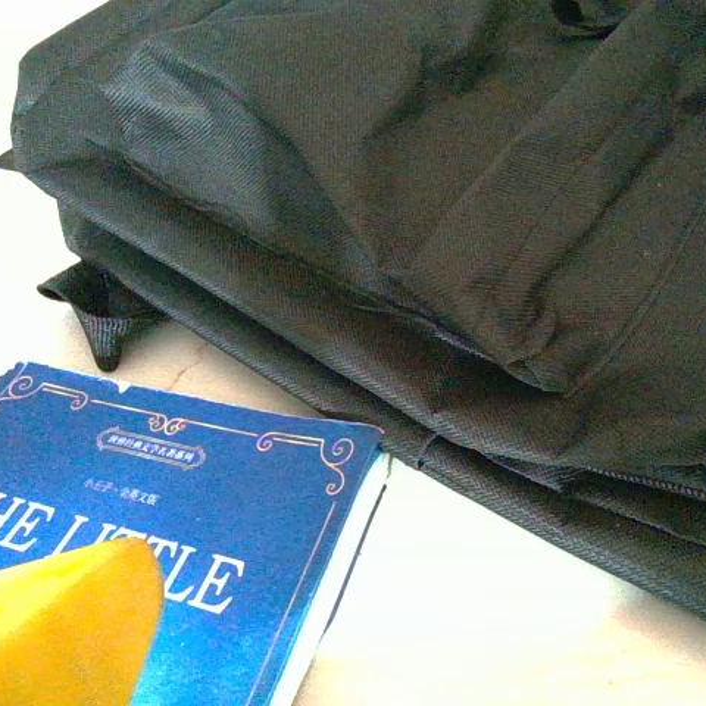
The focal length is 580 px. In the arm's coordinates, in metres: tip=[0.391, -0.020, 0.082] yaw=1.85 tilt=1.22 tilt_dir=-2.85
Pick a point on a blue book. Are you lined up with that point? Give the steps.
Blue book: pixel (250, 500)
Going straight down, the gripper lands at: (461, 676)
Error right in the picture ~ -0.059 m
Error up in the picture ~ 0.042 m
Picture right, in the arm's axes = (cos(yaw), sin(yaw)) = (cos(1.85), sin(1.85)) = (-0.276, 0.961)
Picture up, in the arm's axes = (-sin(yaw), cos(yaw)) = (-0.961, -0.276)
Move = error right * picture right + error up * picture up = -0.059 * (-0.276, 0.961) + 0.042 * (-0.961, -0.276) = (-0.024, -0.068) m
Goal = tip + move = (0.391, -0.020) + (-0.024, -0.068) = (0.367, -0.088) m
Distance to move = sqrt((-0.024)**2 + (-0.068)**2) = 0.072 m
Lined up (within 0.02 m)? 0.072 >= 0.02, so no
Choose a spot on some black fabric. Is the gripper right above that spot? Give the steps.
Black fabric: pixel (600, 271)
Going straight down, the gripper lands at: (461, 676)
Error right in the picture ~ 0.047 m
Error up in the picture ~ 0.104 m
Picture right, in the arm's axes = (cos(yaw), sin(yaw)) = (cos(1.85), sin(1.85)) = (-0.276, 0.961)
Picture up, in the arm's axes = (-sin(yaw), cos(yaw)) = (-0.961, -0.276)
Move = error right * picture right + error up * picture up = 0.047 * (-0.276, 0.961) + 0.104 * (-0.961, -0.276) = (-0.113, 0.016) m
Goal = tip + move = (0.391, -0.020) + (-0.113, 0.016) = (0.278, -0.004) m
Distance to move = sqrt((-0.113)**2 + 0.016**2) = 0.114 m
Lined up (within 0.02 m)? 0.114 >= 0.02, so no
